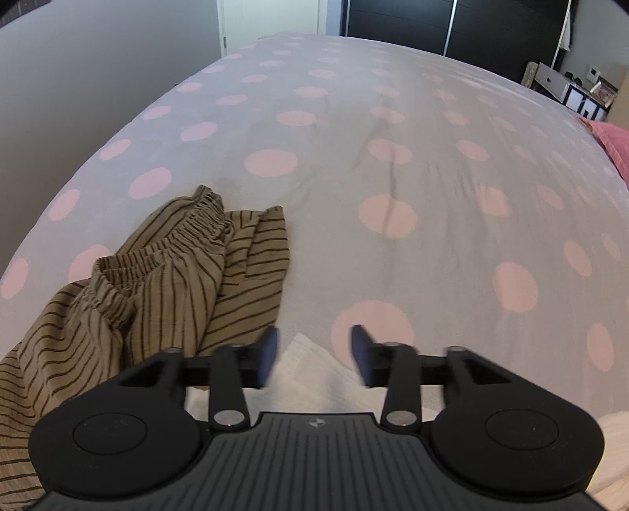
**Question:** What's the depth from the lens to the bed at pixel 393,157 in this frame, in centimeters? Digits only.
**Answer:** 40.9

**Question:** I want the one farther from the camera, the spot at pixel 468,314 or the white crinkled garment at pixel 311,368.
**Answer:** spot at pixel 468,314

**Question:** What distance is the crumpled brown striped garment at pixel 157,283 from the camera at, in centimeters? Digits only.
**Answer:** 22.5

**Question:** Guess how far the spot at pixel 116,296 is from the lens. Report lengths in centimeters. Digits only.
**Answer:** 18.4

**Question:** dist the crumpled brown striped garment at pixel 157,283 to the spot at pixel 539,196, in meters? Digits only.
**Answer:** 0.580

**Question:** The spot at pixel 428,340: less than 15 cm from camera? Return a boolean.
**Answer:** false

